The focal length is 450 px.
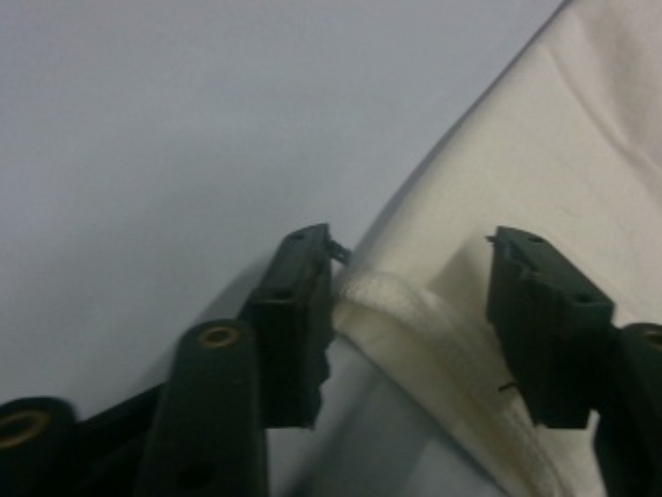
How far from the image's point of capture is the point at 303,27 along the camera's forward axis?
151 millimetres

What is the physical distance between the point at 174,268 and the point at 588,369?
8.9 centimetres

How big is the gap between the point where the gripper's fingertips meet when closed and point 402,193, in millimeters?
27

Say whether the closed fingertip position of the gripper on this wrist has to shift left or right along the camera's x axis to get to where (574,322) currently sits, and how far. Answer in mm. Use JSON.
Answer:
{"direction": "right", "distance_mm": 18}

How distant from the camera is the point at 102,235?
0.110 m

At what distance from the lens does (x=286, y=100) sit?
13.6 centimetres

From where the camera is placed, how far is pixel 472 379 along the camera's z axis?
8.8 cm

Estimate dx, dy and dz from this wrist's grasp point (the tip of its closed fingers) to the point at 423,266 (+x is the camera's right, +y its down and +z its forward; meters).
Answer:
(0.001, -0.004, -0.011)

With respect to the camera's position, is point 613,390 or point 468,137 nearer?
point 613,390

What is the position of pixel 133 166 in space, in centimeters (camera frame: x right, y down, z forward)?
(-5.0, -2.1, 11.9)

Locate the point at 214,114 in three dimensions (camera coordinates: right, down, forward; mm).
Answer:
(-33, -38, 130)

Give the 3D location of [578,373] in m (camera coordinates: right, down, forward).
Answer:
(0.040, 0.020, 0.069)

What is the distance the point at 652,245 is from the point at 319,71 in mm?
117

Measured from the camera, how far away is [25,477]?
5.3cm

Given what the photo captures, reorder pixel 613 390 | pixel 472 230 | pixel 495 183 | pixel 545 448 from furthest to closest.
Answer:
pixel 495 183, pixel 472 230, pixel 545 448, pixel 613 390

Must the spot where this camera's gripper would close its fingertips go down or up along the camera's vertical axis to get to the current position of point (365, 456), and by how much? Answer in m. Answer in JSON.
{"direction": "down", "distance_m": 0.037}

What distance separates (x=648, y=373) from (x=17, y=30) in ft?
0.559

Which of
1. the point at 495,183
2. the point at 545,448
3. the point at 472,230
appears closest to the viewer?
the point at 545,448

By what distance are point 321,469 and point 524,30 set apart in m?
0.170

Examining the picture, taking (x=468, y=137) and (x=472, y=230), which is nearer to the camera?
(x=472, y=230)

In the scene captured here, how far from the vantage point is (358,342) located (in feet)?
0.299

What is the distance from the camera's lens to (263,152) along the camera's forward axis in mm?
126

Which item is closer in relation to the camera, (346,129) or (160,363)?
(160,363)

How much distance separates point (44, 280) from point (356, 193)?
0.076 meters

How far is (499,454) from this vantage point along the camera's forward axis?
3.30 inches

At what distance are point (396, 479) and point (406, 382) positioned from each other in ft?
0.071

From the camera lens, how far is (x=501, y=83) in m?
0.152
